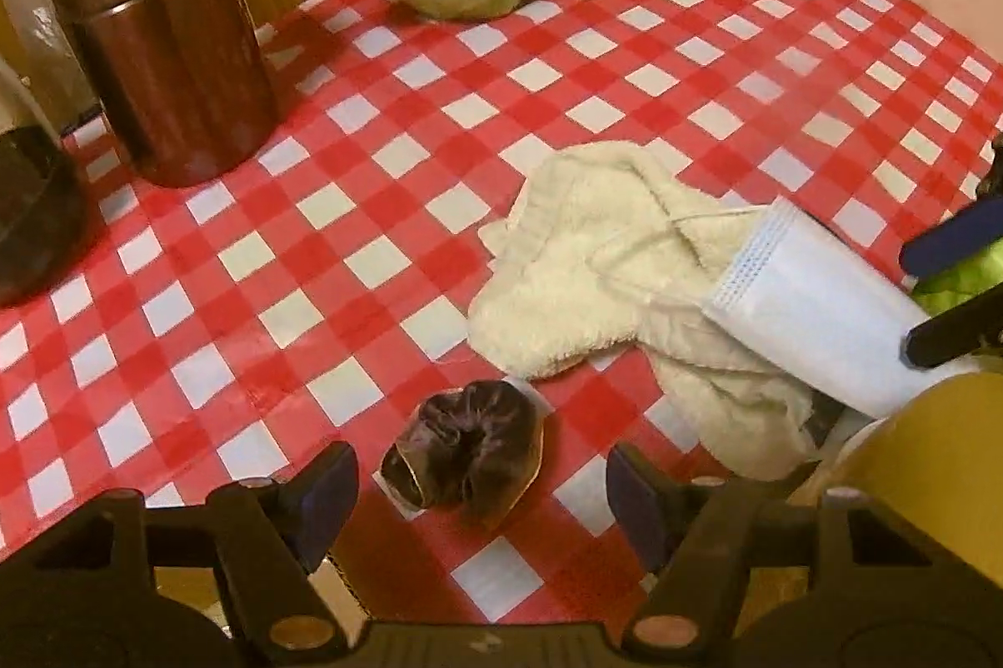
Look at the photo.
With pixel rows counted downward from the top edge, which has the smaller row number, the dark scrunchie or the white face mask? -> the white face mask
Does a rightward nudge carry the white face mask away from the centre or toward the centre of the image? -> away from the centre
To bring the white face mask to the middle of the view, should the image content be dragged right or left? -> left
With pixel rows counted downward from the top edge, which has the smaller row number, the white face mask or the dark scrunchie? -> the white face mask
